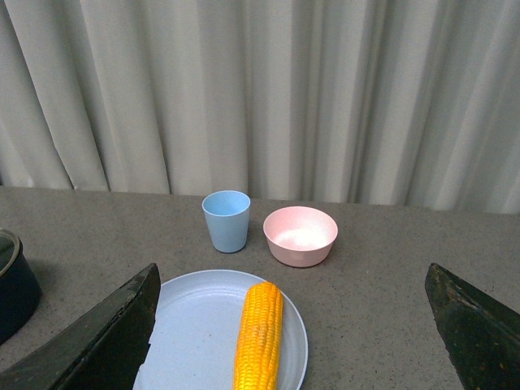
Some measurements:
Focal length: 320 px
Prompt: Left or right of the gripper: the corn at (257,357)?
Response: left

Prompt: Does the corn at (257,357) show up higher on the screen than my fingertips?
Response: no

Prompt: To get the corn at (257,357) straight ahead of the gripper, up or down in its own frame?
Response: down

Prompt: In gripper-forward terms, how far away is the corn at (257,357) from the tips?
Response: 12.6 cm

